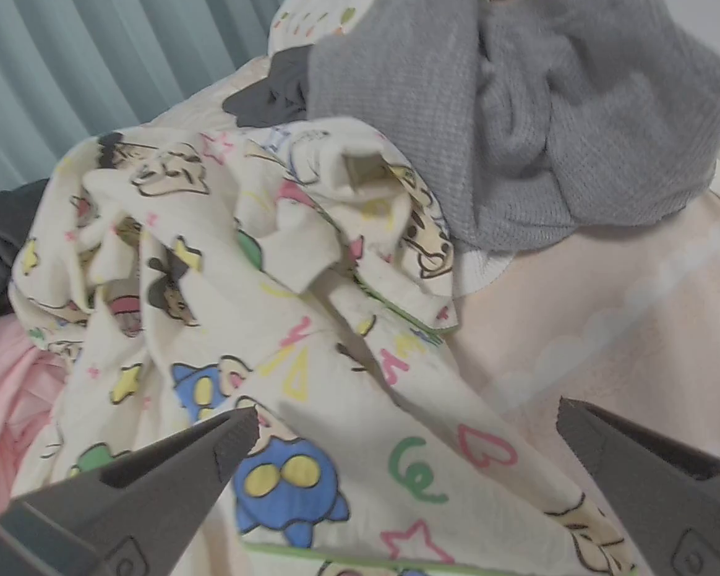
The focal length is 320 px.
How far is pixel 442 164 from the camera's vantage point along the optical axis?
0.123m

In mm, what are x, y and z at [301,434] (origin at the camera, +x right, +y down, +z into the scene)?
(-21, 51, 107)

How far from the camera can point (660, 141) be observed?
0.267 ft

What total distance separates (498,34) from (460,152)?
7.1 cm

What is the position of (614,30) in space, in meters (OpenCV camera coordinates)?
(0.099, -0.100, 0.076)

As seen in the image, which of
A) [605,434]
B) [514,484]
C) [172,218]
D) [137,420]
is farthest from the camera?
[137,420]

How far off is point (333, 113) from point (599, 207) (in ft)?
0.465

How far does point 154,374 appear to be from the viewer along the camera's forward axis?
156 millimetres

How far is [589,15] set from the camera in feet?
0.274

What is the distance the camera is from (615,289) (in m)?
0.130

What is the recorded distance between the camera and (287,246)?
0.396 ft

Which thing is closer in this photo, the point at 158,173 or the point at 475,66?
the point at 475,66

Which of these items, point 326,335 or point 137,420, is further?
point 137,420

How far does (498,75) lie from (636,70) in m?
0.061

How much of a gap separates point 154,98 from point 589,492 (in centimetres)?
140.0

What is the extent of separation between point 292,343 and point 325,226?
1.90 inches

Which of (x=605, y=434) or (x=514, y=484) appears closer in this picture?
(x=605, y=434)

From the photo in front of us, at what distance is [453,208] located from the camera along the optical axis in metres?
0.130

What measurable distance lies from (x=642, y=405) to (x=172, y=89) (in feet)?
4.528

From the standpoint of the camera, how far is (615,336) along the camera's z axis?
0.385ft

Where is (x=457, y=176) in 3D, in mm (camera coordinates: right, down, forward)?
(39, -45, 121)

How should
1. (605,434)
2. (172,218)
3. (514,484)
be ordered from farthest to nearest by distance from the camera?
(172,218)
(514,484)
(605,434)

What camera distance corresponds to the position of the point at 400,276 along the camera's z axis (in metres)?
0.129
